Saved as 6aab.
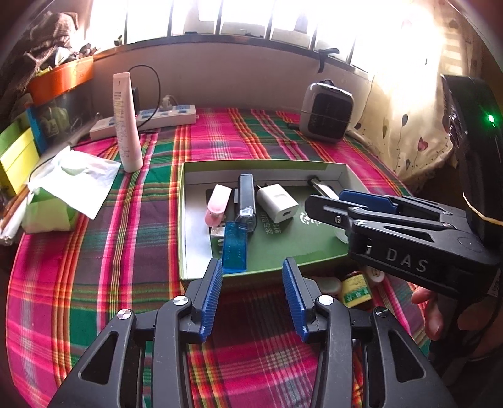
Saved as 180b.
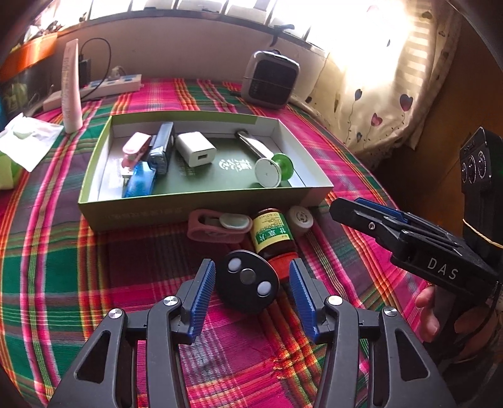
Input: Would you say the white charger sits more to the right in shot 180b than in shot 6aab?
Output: No.
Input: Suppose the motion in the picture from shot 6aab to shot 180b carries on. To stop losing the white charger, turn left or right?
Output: Left.
